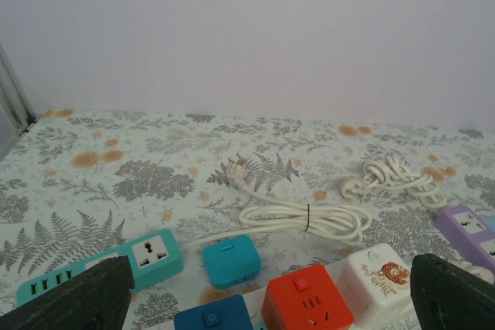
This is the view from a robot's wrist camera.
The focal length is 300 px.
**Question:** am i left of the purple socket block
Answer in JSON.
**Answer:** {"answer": true}

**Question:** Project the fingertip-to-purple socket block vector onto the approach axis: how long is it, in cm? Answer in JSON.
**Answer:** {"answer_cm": 25.2}

